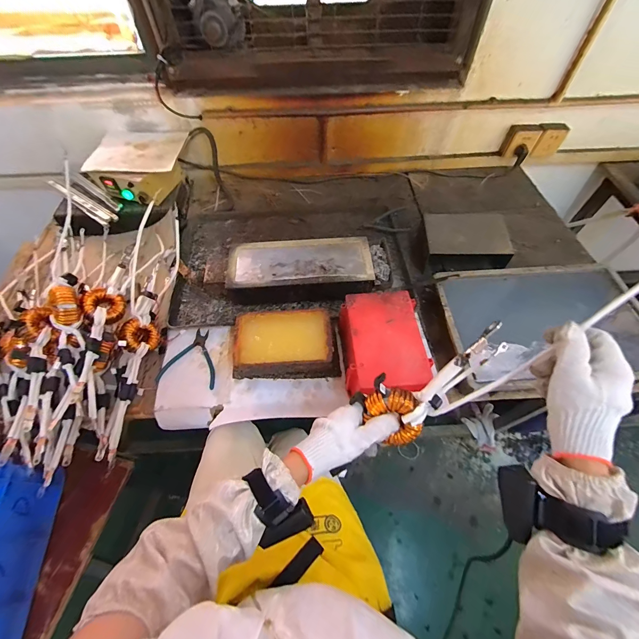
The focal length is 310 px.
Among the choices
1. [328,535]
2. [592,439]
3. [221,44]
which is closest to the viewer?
[592,439]

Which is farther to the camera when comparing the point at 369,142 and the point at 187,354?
the point at 369,142

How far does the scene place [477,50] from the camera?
2.763ft

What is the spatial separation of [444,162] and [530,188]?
0.291 metres

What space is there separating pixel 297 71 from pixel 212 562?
3.562ft

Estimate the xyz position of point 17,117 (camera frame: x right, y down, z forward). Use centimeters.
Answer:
(-90.7, -60.5, 93.2)

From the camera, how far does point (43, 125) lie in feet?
3.159

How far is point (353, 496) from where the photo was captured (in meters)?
1.282

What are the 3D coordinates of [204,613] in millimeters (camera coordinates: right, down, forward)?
(-96, 246, 260)

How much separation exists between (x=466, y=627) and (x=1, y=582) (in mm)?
1341

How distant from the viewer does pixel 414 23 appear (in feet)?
2.591

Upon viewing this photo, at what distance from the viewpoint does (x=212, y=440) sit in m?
0.636

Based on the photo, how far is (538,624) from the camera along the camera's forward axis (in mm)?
285

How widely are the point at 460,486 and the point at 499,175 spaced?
119.0 cm

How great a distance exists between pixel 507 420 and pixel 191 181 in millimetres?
1417

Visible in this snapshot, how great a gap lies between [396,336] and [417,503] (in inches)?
39.09

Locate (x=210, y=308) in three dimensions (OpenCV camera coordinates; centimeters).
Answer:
(-27.1, -2.9, 77.4)

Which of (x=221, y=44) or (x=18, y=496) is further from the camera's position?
(x=221, y=44)

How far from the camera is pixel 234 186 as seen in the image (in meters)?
1.073

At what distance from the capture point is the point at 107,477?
68.0 cm

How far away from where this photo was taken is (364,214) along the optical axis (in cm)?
96.7

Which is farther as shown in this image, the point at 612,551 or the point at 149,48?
the point at 149,48

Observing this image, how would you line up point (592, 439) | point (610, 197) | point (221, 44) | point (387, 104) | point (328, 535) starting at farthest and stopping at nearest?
point (610, 197) → point (387, 104) → point (221, 44) → point (328, 535) → point (592, 439)
